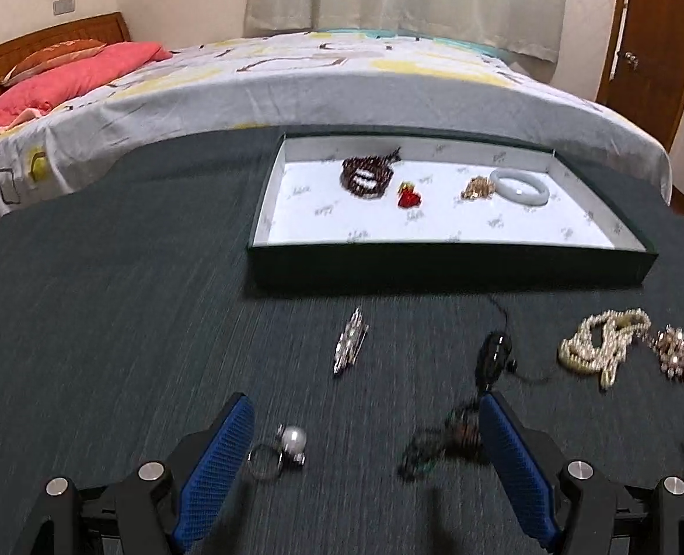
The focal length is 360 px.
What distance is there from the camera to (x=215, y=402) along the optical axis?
0.17 metres

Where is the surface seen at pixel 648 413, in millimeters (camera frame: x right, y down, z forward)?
(187, 80, 148)

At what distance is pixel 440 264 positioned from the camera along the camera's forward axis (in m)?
0.22

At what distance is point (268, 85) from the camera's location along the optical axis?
0.53 metres

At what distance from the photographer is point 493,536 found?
11.4cm

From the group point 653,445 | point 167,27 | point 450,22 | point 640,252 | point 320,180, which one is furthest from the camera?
point 167,27

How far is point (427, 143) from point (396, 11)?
160.5 cm

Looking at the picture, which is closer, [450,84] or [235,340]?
[235,340]

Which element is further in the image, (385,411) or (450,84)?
(450,84)

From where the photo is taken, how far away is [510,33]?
1402 mm

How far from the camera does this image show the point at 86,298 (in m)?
0.23

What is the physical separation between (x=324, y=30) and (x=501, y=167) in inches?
63.97

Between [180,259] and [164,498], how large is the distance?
0.22 metres

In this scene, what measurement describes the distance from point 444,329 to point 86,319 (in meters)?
0.24

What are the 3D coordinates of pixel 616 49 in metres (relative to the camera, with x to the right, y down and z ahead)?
(1.579, -1.423, 1.340)

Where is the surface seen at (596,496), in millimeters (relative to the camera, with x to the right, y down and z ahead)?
(55, 47, 53)

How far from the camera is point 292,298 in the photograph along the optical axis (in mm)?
224

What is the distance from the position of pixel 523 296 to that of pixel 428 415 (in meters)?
0.12

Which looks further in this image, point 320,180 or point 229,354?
point 320,180

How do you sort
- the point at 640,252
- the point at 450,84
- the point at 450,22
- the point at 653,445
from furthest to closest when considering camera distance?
the point at 450,22
the point at 450,84
the point at 640,252
the point at 653,445

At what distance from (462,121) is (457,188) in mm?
258

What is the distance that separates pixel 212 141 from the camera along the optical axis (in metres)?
0.48

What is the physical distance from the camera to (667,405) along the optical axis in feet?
0.49
